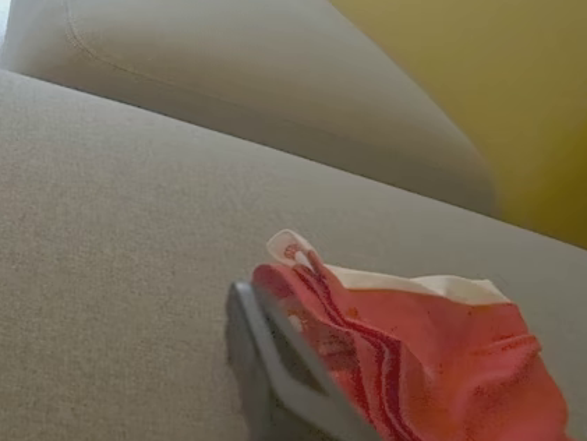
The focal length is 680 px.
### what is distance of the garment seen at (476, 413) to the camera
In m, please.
Roughly 0.286 m

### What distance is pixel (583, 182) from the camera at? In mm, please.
Roughly 893 mm

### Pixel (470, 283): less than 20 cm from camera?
No

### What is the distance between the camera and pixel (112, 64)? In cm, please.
Roughly 68.0 cm

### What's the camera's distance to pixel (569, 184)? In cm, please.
Roughly 90.3 cm

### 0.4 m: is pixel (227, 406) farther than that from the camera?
No

